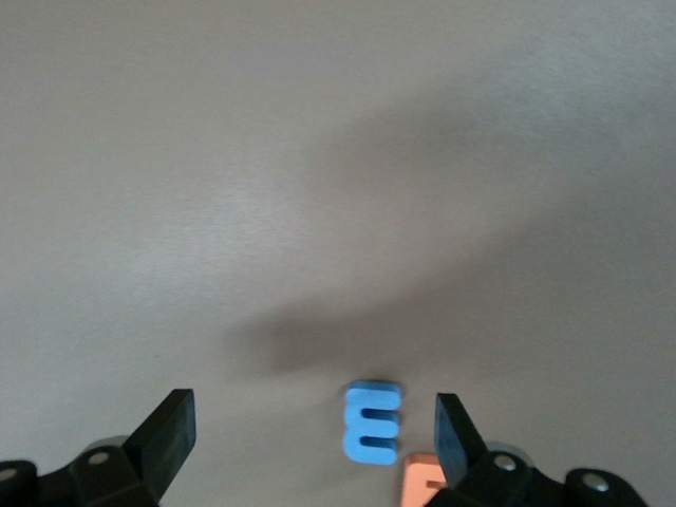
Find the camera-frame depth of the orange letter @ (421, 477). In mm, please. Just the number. 184
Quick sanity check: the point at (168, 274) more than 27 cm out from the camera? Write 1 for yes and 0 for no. 0
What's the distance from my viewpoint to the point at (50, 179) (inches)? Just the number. 7.2
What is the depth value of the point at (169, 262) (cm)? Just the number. 18.6
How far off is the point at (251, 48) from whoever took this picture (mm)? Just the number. 169
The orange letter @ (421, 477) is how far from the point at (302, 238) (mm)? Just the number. 121
